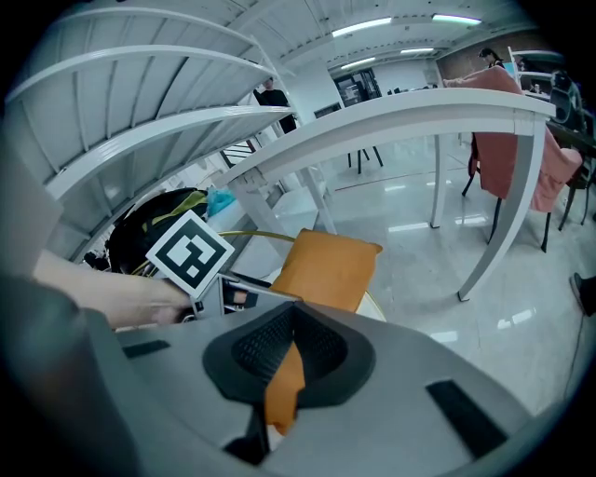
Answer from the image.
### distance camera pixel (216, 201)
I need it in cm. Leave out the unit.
55.3

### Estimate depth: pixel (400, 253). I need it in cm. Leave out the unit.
72.2

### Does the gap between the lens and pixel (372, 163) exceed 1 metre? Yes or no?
yes

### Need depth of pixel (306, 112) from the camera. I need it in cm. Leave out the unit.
356.4

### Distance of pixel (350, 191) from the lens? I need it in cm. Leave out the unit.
148.8

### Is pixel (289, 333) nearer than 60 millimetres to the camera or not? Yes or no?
no

